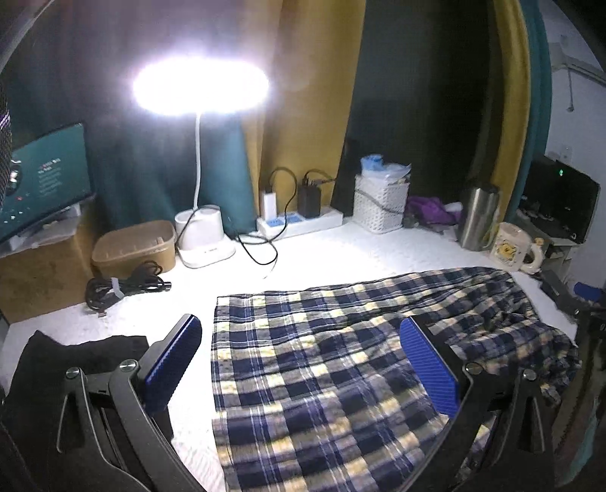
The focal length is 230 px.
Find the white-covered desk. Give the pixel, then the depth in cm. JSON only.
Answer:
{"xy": [341, 250], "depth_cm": 44.2}

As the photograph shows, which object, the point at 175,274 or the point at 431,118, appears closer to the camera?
the point at 175,274

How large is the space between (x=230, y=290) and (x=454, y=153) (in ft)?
2.73

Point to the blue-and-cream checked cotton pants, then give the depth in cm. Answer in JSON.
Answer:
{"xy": [333, 360], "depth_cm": 22.9}

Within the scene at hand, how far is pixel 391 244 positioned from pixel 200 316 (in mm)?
385

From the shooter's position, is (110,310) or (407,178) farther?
(407,178)

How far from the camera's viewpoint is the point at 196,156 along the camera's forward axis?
1.064ft

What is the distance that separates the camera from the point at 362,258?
42.0 centimetres

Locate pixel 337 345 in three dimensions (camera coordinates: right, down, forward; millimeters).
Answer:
(41, 107, 246)

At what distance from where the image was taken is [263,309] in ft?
0.96

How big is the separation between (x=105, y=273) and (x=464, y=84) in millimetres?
1122

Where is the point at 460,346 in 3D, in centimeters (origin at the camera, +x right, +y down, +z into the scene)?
(17.6, 10.6, 19.8)

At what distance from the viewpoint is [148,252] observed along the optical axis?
311 millimetres

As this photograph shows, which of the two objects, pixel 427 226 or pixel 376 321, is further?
pixel 427 226

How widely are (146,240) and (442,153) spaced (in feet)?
2.82

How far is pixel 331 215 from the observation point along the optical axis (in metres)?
0.52

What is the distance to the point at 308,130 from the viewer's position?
42.0cm

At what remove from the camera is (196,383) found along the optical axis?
197mm

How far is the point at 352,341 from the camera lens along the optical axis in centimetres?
25.0
